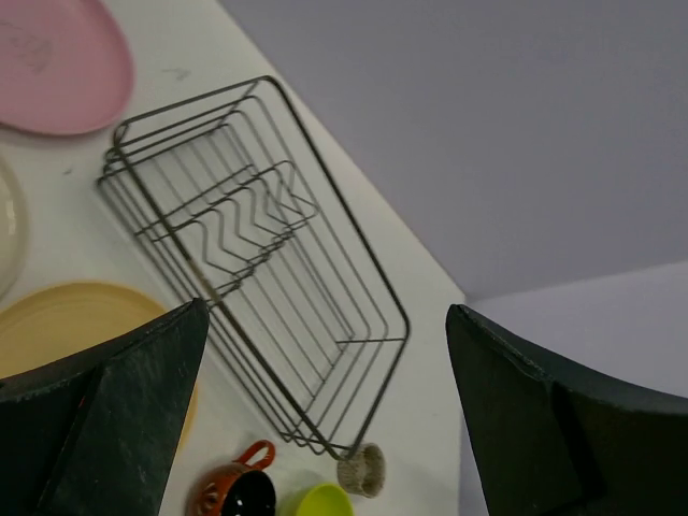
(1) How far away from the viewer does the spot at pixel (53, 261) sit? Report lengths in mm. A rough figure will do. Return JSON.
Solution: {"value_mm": 377}
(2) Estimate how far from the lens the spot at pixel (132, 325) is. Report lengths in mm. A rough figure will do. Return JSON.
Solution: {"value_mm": 413}
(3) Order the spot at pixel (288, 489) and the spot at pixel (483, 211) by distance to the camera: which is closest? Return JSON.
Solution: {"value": "spot at pixel (288, 489)"}
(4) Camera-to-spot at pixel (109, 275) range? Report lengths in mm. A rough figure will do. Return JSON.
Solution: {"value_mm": 413}
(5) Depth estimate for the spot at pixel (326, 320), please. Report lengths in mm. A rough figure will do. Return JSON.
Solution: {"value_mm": 654}
